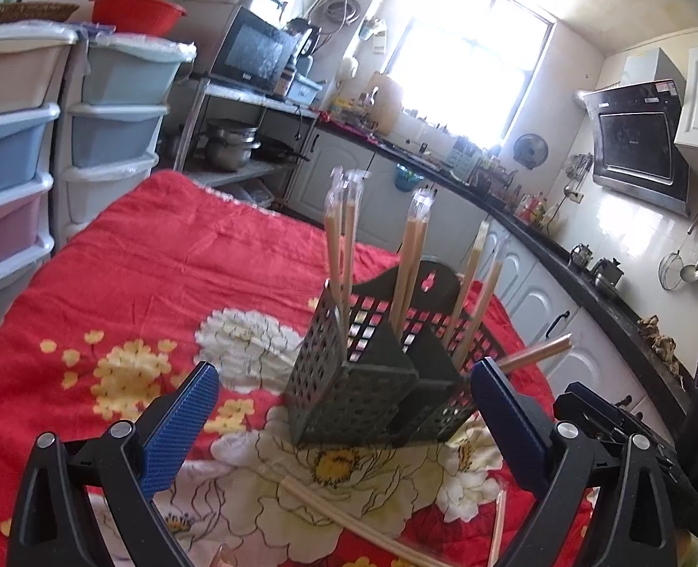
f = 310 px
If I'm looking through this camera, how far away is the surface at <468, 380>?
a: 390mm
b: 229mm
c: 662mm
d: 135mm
b
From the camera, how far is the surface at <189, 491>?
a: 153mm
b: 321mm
a
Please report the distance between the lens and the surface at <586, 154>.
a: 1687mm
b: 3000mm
a
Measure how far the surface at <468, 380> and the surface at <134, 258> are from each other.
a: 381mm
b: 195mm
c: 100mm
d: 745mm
a
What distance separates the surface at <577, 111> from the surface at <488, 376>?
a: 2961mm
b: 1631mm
a
